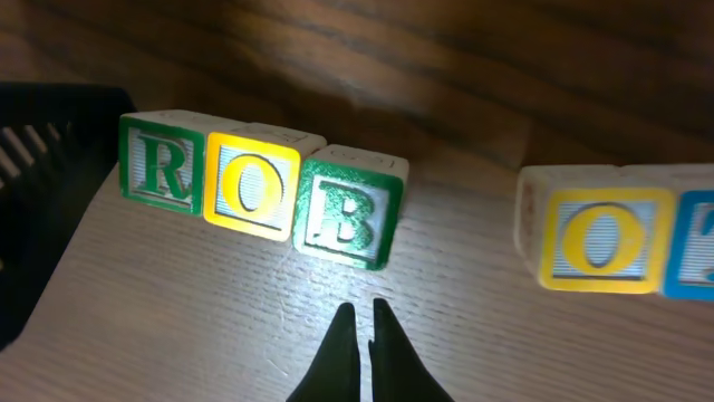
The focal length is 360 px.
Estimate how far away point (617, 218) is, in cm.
9.2
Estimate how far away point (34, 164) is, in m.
0.106
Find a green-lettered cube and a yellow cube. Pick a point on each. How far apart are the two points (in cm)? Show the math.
Green-lettered cube: at (353, 180), depth ≈ 10.2 cm
Yellow cube: at (257, 154), depth ≈ 10.6 cm
Offset across the image ≈ 2.9 cm
Depth offset = 10.6 − 10.2 = 0.4 cm
Total distance = √(offset across the image² + depth offset²) = √(2.9² + 0.4²) = 2.9 cm
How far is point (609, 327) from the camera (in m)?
0.131
